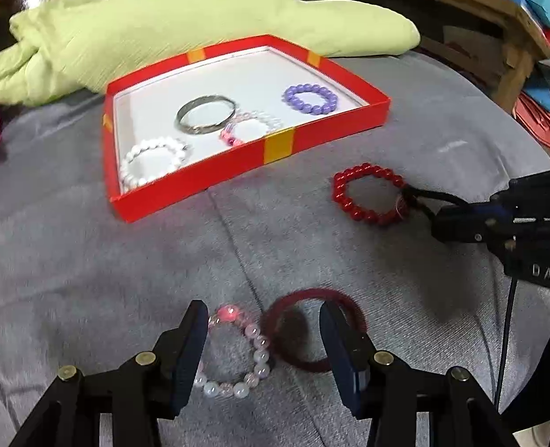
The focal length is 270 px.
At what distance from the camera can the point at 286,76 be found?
1.026 ft

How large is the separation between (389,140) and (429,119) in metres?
0.10

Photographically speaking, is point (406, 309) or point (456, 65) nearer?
point (406, 309)

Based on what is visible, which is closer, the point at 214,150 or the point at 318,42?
the point at 214,150

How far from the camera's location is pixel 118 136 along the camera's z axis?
0.26m

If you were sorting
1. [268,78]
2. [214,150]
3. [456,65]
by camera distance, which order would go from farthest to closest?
[456,65] > [268,78] > [214,150]

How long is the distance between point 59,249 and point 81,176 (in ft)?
0.30

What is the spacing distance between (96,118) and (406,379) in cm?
42.9

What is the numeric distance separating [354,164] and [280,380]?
0.17m

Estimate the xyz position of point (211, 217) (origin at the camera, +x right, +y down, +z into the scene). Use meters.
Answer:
(-0.044, -0.004, 0.184)

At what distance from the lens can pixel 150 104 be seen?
0.29 metres

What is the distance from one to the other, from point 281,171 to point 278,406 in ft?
0.54

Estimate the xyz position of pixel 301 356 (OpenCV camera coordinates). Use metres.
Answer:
(0.014, 0.068, 0.127)

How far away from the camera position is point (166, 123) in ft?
0.85

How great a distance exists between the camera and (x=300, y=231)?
0.573 feet

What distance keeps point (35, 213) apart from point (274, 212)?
9.23 inches

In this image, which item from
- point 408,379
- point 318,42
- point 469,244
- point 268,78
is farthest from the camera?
point 318,42

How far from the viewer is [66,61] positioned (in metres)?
0.25

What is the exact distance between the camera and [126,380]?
0.06 metres

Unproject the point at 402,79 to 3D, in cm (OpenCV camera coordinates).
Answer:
(21.4, -24.0, 37.1)

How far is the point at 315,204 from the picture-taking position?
0.619 ft

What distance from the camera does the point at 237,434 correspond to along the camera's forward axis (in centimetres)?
10.1
